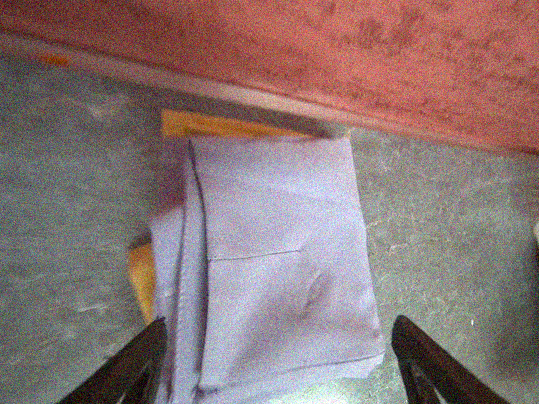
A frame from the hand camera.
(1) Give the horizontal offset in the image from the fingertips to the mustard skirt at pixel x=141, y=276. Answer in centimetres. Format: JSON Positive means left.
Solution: {"left_cm": 11.0}
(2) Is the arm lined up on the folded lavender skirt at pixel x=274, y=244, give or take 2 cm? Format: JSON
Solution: {"value": false}
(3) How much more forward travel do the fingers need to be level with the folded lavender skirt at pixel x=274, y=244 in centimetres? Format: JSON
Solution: {"value_cm": 9.9}
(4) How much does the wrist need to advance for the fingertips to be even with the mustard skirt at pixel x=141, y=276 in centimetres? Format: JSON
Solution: {"value_cm": 7.9}
